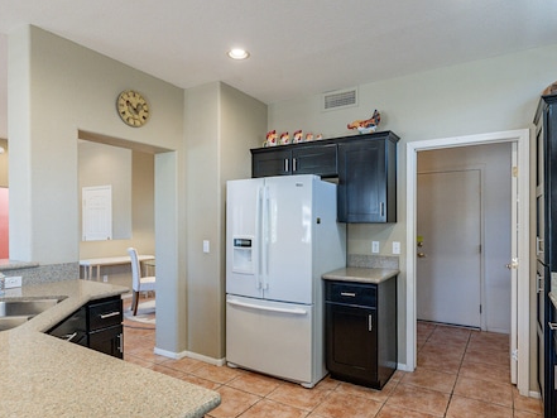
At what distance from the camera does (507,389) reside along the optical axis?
108 inches

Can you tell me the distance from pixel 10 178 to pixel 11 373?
1.98 m

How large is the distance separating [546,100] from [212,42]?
2.27m

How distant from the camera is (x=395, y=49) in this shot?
9.29 ft

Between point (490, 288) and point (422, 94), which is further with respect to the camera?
point (490, 288)

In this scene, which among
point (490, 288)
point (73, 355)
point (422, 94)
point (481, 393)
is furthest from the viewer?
point (490, 288)

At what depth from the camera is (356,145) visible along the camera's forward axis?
3.25 m

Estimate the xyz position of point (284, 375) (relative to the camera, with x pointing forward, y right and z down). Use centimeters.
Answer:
(293, 6, 140)

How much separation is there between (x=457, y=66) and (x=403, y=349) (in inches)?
99.0

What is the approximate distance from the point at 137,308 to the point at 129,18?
399 cm

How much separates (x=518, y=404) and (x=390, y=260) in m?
1.41

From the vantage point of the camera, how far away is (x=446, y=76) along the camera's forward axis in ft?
10.2

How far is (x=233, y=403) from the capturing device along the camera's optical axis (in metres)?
2.61

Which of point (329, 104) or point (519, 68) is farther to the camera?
point (329, 104)

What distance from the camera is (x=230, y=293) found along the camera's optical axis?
3286 millimetres

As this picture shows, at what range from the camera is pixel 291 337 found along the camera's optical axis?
292cm

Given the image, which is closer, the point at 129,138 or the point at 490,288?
the point at 129,138

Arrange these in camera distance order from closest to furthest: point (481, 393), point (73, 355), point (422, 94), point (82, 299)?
point (73, 355) → point (82, 299) → point (481, 393) → point (422, 94)

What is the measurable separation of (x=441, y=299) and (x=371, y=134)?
2653 millimetres

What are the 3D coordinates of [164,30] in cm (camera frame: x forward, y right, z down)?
(260, -79, -124)

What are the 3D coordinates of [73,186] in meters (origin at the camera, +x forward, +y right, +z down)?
(2.73, -1.53, -0.16)

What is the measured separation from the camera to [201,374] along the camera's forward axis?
3135 millimetres

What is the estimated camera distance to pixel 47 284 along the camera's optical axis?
252cm
